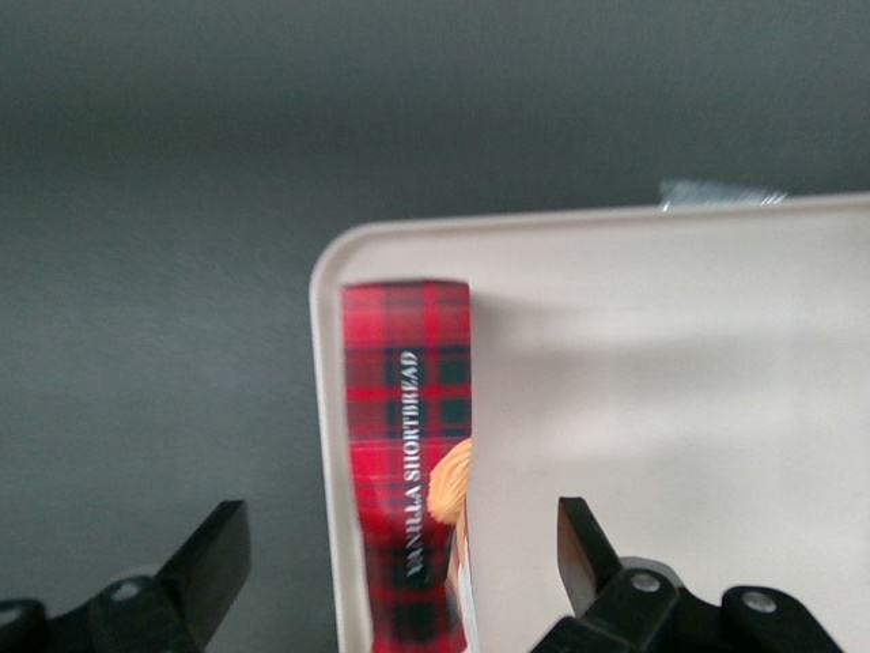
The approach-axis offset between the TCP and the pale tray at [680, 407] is 11.3 centimeters.
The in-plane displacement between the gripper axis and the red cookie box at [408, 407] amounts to 0.3 centimeters right and 3.0 centimeters up.
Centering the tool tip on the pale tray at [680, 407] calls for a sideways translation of 14.0 centimeters right.
